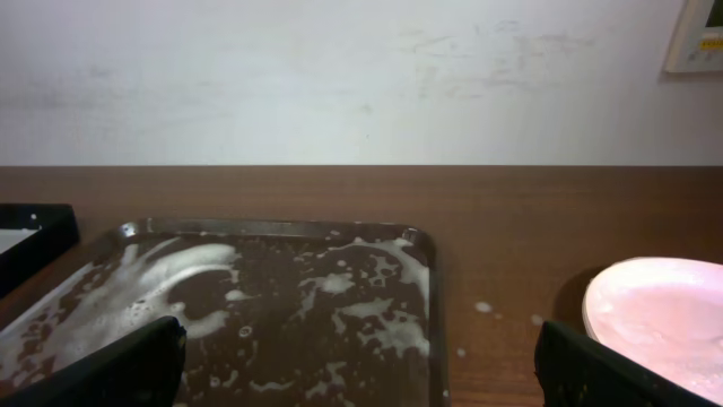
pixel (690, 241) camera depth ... 398 mm.
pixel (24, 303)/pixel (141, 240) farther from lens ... Pixel (141, 240).
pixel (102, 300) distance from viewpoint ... 364 mm.
